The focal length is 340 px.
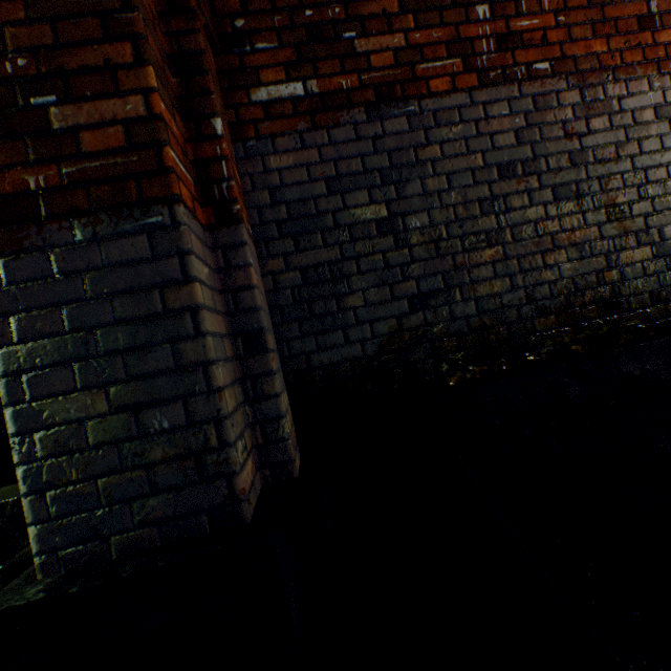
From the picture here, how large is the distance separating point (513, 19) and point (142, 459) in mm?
2954

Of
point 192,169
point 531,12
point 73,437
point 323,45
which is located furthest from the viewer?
point 531,12

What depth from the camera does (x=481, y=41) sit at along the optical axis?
1962 millimetres

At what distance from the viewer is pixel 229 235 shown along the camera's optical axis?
4.65 feet

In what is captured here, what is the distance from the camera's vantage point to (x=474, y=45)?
196 cm

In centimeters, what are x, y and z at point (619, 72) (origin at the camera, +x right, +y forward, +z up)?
(174, 206, 161)

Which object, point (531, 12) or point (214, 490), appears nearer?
point (214, 490)

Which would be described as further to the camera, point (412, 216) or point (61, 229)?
point (412, 216)

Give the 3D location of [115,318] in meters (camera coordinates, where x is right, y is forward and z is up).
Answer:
(-0.71, 1.09, 0.06)

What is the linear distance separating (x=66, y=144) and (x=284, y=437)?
4.21ft

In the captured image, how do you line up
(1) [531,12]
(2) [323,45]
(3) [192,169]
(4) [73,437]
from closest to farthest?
(4) [73,437] → (3) [192,169] → (2) [323,45] → (1) [531,12]

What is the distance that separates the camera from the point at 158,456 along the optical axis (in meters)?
1.08

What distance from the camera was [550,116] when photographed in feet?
6.59

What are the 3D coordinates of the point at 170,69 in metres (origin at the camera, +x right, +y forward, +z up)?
(-0.69, 1.41, 1.12)

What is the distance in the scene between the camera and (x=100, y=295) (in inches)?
42.8

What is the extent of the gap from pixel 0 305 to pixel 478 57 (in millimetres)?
2597

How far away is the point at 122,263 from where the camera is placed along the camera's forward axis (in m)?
1.10

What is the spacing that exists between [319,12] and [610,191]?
1992mm

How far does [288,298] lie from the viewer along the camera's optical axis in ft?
6.02

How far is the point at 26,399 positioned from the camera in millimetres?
1053

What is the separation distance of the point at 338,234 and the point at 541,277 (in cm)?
123

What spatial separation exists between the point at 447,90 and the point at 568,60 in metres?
0.80

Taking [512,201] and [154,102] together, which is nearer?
[154,102]
